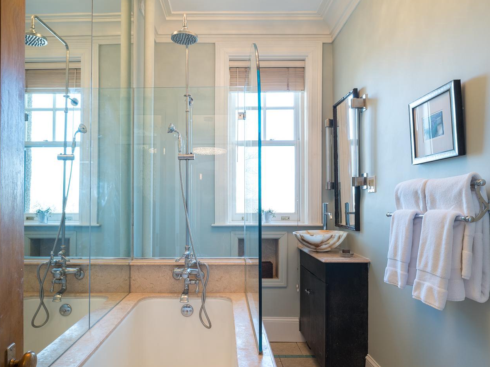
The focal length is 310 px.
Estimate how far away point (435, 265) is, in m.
1.196
